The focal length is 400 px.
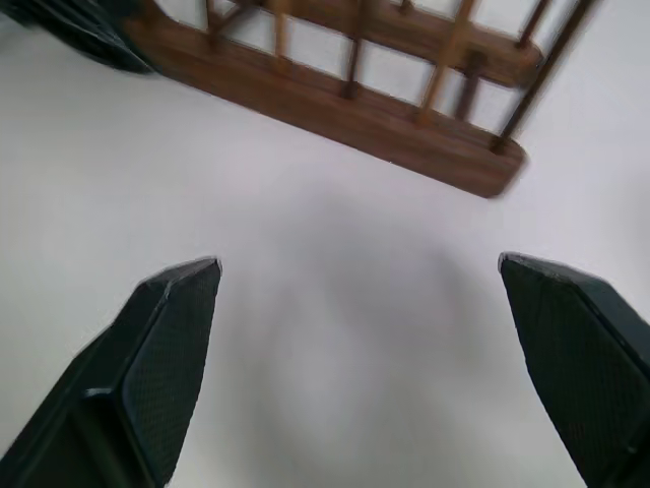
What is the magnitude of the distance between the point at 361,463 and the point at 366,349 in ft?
0.12

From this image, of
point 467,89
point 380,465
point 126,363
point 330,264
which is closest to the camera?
point 126,363

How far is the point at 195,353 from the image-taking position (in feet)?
0.27

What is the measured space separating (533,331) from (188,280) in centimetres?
7.4

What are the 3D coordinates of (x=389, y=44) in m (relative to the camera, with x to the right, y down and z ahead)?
(0.043, -0.123, 0.245)

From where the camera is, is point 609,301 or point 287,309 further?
point 287,309

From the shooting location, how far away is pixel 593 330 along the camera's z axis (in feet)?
0.22

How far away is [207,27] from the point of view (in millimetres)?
200

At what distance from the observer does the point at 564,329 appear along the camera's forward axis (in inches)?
2.93

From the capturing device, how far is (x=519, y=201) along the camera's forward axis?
0.19 meters

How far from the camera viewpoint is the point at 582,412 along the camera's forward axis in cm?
7.0

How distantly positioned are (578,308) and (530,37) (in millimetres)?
200

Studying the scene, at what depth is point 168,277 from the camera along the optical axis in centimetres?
7.9

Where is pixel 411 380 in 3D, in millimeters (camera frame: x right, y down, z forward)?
(29, 43, 126)

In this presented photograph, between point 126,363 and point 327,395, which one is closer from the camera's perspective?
point 126,363

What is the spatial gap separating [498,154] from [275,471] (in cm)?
14.7

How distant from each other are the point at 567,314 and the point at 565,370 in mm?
11

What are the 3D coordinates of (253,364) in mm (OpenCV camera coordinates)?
(-21, 39, 130)

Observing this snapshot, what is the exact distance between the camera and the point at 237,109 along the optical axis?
209mm

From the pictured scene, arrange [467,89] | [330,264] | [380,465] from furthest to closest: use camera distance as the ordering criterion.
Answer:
[467,89], [330,264], [380,465]

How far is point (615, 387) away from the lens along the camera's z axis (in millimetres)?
61

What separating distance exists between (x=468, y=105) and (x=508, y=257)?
0.14 m

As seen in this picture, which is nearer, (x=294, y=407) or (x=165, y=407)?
(x=165, y=407)
